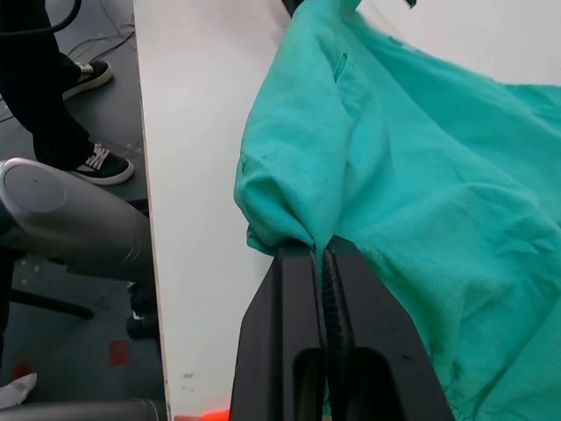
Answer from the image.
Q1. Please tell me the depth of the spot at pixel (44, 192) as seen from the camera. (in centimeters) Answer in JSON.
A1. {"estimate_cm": 33.7}

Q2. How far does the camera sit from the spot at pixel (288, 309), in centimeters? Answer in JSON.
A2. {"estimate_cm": 6.5}

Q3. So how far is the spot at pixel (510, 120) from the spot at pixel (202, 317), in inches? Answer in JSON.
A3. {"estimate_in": 8.2}

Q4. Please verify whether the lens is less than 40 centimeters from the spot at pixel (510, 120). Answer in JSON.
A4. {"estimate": true}

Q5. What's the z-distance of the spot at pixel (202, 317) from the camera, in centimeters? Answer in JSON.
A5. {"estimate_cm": 17.6}

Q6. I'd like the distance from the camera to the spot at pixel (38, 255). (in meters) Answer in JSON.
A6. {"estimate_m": 0.351}

